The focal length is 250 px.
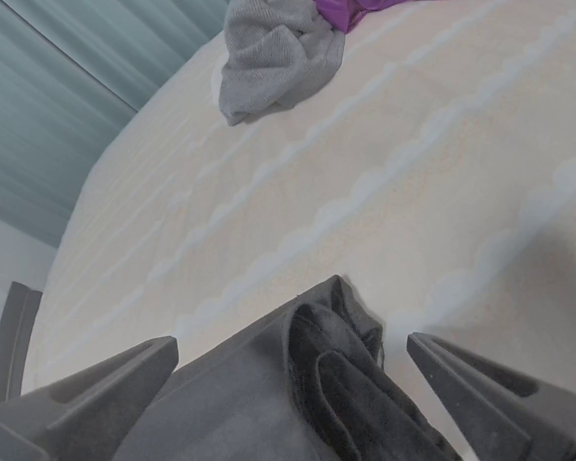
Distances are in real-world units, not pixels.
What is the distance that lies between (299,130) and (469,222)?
15.2 centimetres

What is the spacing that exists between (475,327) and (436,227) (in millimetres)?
50

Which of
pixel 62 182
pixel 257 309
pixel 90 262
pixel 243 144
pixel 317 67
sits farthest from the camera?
pixel 62 182

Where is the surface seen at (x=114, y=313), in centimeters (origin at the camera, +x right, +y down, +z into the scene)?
(-20.8, 10.2, 26.4)

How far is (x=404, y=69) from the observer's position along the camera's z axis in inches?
6.71

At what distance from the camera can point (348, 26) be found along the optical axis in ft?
0.813

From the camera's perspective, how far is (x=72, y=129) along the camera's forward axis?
1173mm

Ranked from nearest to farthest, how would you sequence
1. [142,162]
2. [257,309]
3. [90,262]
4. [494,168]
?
[494,168], [257,309], [90,262], [142,162]

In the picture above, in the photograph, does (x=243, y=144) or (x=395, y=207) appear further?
(x=243, y=144)

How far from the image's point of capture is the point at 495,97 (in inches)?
4.61

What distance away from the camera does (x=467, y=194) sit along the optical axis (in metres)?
0.111

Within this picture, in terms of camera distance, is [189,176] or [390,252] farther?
[189,176]

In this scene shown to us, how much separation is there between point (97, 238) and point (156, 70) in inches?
44.85

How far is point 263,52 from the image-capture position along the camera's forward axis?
0.712ft

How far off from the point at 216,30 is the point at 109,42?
569 mm

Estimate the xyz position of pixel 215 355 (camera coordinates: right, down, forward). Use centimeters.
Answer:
(-4.5, 7.9, 14.9)

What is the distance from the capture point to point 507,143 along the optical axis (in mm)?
105

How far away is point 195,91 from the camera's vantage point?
0.489 metres

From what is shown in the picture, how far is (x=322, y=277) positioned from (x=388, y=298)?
0.038 m

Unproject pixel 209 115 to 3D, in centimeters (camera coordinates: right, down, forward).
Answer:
(-12.0, -17.3, 35.4)

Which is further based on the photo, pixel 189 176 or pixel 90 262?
pixel 90 262

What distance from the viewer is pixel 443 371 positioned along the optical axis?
6.7cm

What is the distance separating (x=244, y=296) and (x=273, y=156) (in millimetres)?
118
